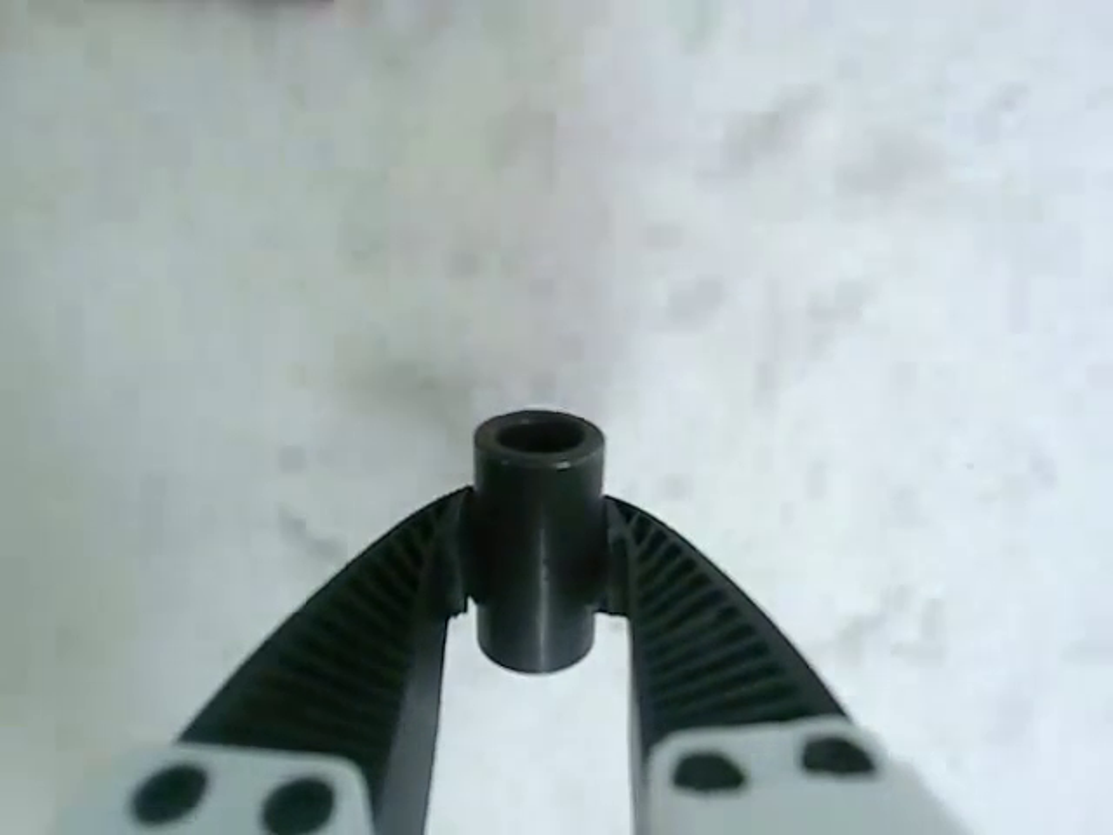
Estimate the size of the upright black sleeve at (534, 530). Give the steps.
Real size ~ 4.3 cm
Edges: (530, 672), (539, 411)
Size in the image = sqrt((539 - 530)**2 + (672 - 411)**2) = 261 px
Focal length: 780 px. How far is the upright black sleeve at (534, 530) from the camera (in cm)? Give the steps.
Depth = focal length * real size / size in the image = 780 * 4.3 / 261 = 12.9 cm
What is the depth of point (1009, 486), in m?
0.17
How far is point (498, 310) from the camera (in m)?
0.16
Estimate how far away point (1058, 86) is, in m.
0.15
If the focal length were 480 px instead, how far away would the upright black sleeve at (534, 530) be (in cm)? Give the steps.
Depth = focal length * real size / size in the image = 480 * 4.3 / 261 = 7.9 cm
